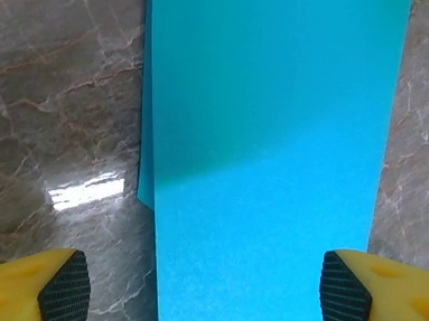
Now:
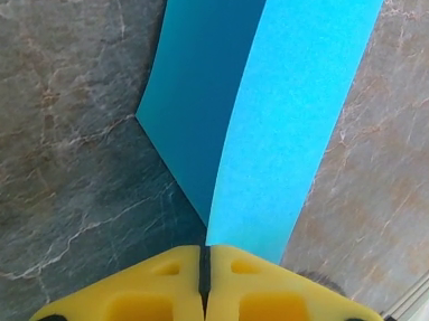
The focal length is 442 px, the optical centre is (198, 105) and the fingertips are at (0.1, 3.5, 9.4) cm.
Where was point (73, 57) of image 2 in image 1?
[111, 128]
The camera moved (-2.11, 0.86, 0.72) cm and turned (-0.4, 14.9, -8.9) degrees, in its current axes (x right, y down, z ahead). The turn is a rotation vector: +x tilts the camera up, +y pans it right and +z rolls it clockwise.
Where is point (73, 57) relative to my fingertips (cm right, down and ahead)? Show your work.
In image 1: (111, 128)
Lens distortion: small
Without the rotation = (111, 128) rotated by (0.4, -14.9, 8.9) degrees = (-20, 102)
Shift in x = -20 - 73 = -93 px
Pixels from centre = -20 - 198 = -218 px
Depth = (focal length × move right - pixels from centre × move ahead) / shift = (442 × (-2.11) - (-218) × 0.72) / (-93) = (-932.62 - (-156.96)) / (-93) = -775.66 / (-93) = 8.3 cm
Right of the camera = (x - centre x) × depth / focal length = (73 - 198) × 8.3 / 442 = -2.3 cm
Down from the camera = (y - centre y) × depth / focal length = (57 - 105) × 8.3 / 442 = -0.9 cm
From the fingertips = (right, down, depth) - fingertips = (-2.3, -0.9, 8.3) - (0.1, 3.5, 9.4) = (-2.4, -4.4, -1.1) cm
If I closed now, would that point be between the fingertips? no
